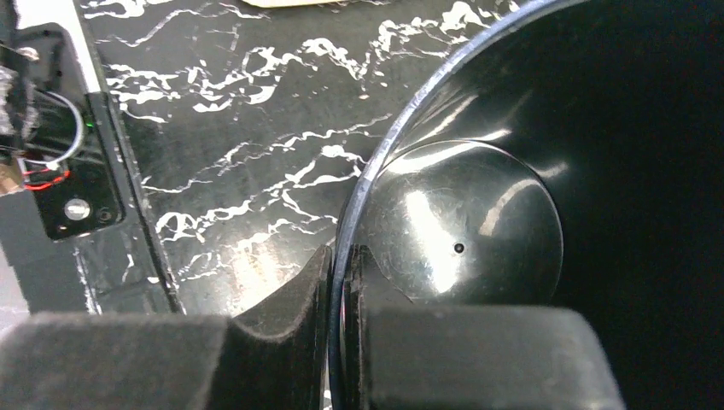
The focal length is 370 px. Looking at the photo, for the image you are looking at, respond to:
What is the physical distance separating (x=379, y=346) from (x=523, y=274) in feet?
0.643

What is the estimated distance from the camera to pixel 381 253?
0.197 meters

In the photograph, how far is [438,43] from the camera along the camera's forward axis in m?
0.380

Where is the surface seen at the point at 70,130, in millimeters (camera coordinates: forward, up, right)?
(324, 69, -259)

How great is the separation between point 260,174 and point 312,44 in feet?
0.458

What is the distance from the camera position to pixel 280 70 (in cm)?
36.6

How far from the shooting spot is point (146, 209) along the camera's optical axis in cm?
35.2

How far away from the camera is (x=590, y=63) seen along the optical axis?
157 millimetres

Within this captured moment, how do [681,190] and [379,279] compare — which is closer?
[379,279]

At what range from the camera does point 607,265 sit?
199mm

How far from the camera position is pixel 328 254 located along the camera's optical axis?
0.408 feet

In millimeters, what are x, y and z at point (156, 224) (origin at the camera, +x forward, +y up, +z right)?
(352, -15, -197)

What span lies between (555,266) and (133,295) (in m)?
0.360

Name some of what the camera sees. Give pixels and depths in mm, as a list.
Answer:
- dark container [478,213]: 206 mm

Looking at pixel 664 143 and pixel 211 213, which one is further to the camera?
pixel 211 213

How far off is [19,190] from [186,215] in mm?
153

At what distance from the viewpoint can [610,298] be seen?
197 mm

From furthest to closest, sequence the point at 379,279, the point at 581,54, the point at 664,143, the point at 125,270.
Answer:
the point at 125,270 → the point at 664,143 → the point at 581,54 → the point at 379,279
